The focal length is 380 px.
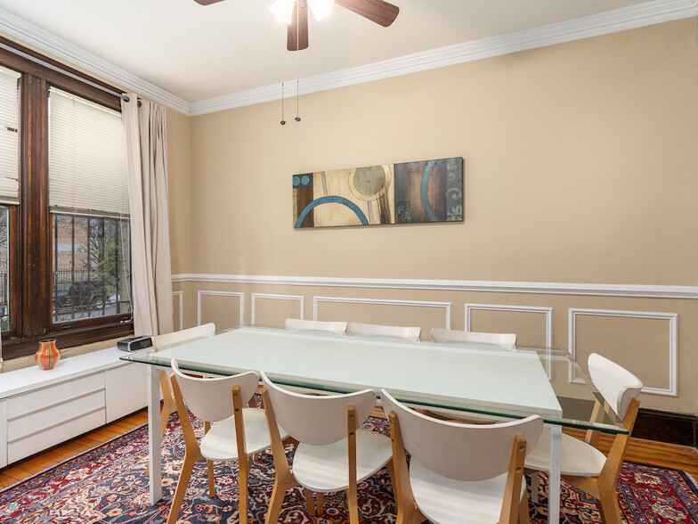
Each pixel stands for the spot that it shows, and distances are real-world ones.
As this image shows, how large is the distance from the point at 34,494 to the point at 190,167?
3102 mm

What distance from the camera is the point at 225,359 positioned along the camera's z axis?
5.99 feet

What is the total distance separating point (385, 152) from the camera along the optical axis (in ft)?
10.8

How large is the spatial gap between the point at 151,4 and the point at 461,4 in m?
2.01

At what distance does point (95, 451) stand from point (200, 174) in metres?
2.71

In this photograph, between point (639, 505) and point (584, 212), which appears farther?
point (584, 212)

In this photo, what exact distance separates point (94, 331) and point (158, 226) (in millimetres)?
1051

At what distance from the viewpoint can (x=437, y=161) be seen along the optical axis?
3081 mm

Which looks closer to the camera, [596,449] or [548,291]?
[596,449]

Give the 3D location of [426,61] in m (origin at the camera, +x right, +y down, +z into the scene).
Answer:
(0.63, -1.63, 3.14)

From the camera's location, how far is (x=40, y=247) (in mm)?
2796

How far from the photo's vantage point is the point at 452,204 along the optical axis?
3059mm

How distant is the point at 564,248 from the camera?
2.80 metres

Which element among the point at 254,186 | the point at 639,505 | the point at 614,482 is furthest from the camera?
the point at 254,186

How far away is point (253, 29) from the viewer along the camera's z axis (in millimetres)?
2768

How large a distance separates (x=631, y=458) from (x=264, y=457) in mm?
2288

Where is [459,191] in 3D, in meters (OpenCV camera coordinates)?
(0.87, -0.56, 3.04)

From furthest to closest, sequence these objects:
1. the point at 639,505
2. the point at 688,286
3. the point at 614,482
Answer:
1. the point at 688,286
2. the point at 639,505
3. the point at 614,482

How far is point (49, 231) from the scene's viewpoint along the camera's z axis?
286 cm

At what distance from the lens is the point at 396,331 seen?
8.13 ft

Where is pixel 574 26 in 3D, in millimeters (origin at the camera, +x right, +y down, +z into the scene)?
(1582, -1653, 2728)

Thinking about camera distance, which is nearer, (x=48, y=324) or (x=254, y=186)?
(x=48, y=324)

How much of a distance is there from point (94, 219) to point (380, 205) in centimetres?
243
